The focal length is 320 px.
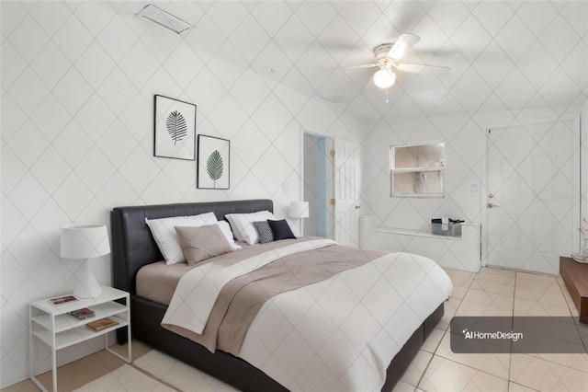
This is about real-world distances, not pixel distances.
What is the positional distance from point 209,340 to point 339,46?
254cm

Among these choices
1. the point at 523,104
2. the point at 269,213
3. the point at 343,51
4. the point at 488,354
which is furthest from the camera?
the point at 523,104

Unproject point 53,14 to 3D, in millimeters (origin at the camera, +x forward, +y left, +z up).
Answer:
(2150, 1596, 1206)

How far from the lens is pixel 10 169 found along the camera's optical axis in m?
1.97

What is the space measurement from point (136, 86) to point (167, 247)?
1312mm

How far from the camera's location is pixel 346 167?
5199mm

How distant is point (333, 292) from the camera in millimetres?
1879

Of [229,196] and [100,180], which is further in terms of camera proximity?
[229,196]

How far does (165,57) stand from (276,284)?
2.16 meters

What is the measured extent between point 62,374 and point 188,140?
197 cm

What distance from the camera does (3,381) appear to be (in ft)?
6.37

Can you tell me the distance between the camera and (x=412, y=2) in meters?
2.18

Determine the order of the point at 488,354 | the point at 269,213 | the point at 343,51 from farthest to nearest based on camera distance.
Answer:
the point at 269,213 > the point at 343,51 > the point at 488,354

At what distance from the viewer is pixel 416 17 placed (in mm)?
2357

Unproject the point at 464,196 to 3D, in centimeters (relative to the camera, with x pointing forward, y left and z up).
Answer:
(506, -267, -1)

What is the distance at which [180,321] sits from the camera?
6.64 feet

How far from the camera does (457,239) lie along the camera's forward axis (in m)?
4.73

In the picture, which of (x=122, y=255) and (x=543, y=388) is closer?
(x=543, y=388)

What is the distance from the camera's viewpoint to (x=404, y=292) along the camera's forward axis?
2088mm

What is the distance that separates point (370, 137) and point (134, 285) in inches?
184

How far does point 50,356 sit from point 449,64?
4.05m

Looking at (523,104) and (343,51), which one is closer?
(343,51)

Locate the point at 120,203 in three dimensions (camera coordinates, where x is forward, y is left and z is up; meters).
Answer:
(2.51, 1.34, -0.06)
